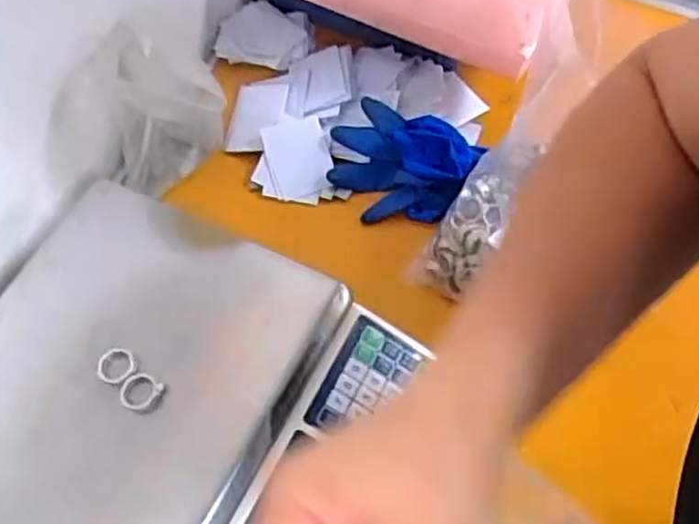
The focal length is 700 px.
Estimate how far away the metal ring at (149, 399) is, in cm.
46.0
